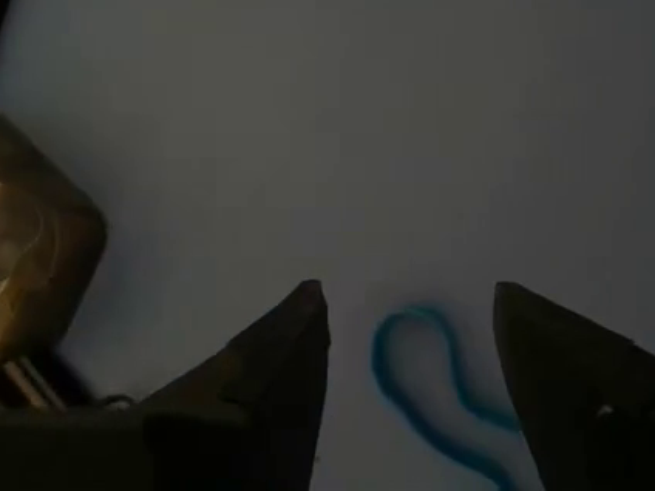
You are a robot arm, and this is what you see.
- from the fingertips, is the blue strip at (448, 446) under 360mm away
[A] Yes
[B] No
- A
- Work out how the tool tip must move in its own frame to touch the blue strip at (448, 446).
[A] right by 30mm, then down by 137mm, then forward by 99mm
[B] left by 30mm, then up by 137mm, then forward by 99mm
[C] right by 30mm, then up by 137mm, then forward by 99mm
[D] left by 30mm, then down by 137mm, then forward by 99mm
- A
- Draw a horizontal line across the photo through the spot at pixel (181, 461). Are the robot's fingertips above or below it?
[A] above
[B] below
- A
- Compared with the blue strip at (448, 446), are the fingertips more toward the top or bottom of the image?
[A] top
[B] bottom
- A
